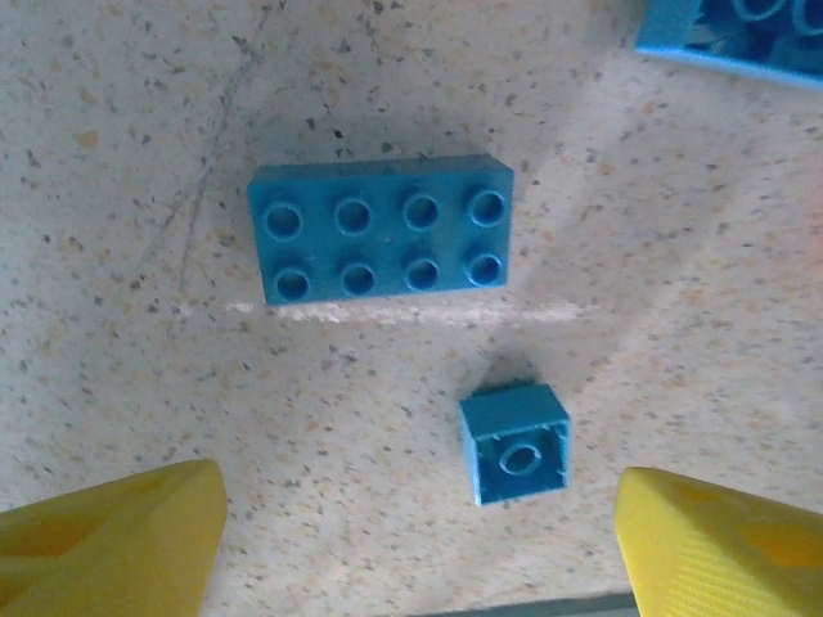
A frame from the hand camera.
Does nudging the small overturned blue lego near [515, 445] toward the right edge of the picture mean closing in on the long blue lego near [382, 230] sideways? no
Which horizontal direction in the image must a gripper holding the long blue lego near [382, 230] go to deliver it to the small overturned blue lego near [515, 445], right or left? right
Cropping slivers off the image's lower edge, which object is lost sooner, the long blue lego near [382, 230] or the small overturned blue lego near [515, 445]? the small overturned blue lego
